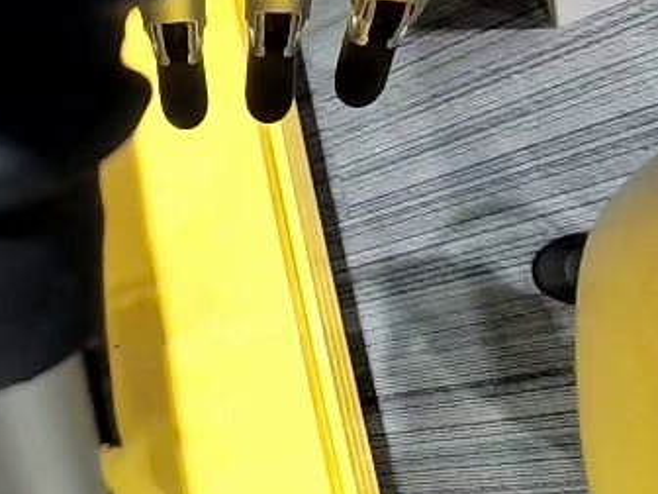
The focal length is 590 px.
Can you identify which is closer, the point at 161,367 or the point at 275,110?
the point at 275,110

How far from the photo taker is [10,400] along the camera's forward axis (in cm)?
6.3

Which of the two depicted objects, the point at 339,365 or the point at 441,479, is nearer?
the point at 339,365

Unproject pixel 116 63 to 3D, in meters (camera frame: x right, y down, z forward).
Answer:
(-0.022, -0.019, 0.058)

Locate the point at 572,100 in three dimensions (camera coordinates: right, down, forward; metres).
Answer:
(0.213, -0.132, 0.563)

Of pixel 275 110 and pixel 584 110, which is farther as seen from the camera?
pixel 584 110

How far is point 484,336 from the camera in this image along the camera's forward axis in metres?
0.599

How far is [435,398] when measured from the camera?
61.6 centimetres

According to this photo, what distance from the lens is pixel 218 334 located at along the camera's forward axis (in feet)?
1.560

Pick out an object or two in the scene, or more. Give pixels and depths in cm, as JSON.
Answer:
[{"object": "grey striped carpet", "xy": [465, 306], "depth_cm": 60.3}]

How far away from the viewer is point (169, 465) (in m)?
0.482

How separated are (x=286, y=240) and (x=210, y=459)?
7.31 inches

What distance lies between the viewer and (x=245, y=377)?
0.468 m

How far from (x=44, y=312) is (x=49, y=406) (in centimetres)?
1.3

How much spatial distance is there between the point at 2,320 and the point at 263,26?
0.093m

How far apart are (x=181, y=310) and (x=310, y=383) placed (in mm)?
123

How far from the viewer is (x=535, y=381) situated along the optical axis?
585mm

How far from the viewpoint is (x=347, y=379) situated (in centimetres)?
47.7
